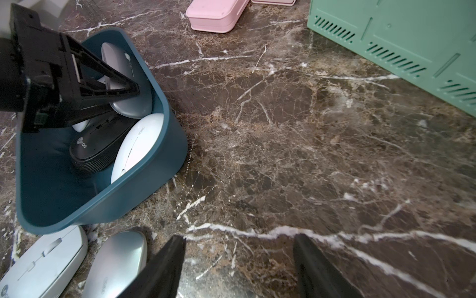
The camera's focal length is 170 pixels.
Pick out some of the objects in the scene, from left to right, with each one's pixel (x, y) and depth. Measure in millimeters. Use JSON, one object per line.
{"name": "blue plastic bin", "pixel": [52, 196], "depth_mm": 173}
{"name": "white computer mouse", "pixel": [79, 127], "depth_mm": 241}
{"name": "black computer mouse", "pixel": [97, 146], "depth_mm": 210}
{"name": "white computer mouse", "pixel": [142, 136], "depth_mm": 194}
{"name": "pink case", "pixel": [220, 16], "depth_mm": 266}

